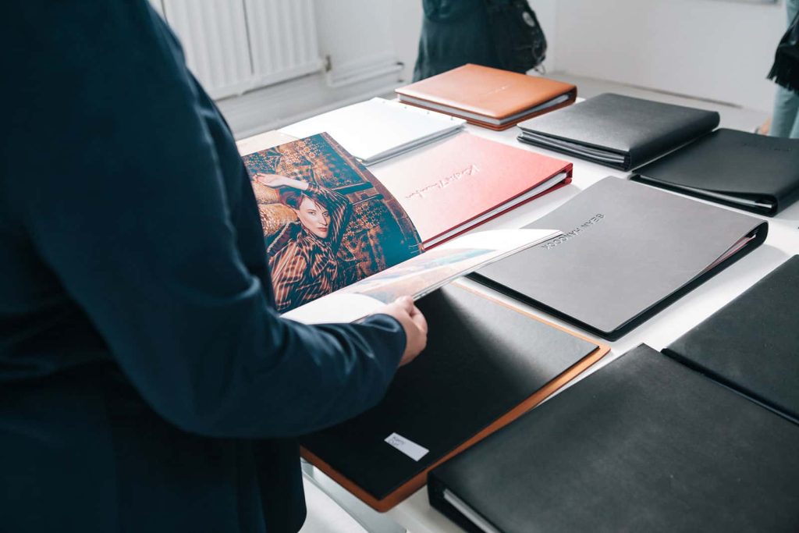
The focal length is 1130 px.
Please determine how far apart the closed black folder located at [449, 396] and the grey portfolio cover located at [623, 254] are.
About 0.44 metres.
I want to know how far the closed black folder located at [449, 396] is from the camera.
Maybe 1.55 metres.
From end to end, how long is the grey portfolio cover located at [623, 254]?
I'd say 0.47 metres.
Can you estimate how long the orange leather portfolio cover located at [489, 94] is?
close to 0.40 metres
